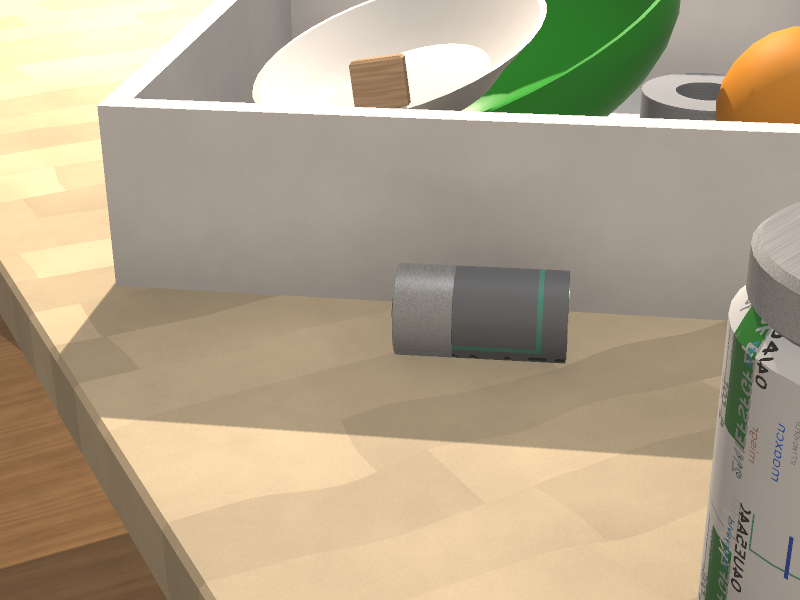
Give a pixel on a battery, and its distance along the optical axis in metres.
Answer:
(481, 312), 0.473 metres

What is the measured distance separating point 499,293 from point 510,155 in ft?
0.194

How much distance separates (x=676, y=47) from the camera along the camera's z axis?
2.520ft

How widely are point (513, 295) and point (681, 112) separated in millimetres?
253

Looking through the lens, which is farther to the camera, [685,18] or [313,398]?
[685,18]

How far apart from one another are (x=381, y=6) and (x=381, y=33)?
0.051 ft

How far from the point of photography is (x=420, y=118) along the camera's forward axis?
503mm

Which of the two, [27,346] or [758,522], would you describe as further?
[27,346]

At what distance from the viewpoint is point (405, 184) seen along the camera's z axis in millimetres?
515

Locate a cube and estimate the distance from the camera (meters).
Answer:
(380, 82), 0.583 meters

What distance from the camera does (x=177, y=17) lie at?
94.6 centimetres

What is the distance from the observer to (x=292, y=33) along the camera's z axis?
79.6 cm

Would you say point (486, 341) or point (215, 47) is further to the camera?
point (215, 47)

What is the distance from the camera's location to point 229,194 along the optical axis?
527 millimetres

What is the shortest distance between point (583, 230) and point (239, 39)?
24.5cm

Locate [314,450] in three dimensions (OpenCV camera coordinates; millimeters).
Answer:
(-27, 48, 438)

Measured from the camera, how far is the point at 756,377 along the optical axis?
302 millimetres

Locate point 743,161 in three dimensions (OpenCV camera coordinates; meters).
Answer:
(0.123, -0.050, 0.493)

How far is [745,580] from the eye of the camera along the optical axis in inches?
12.62
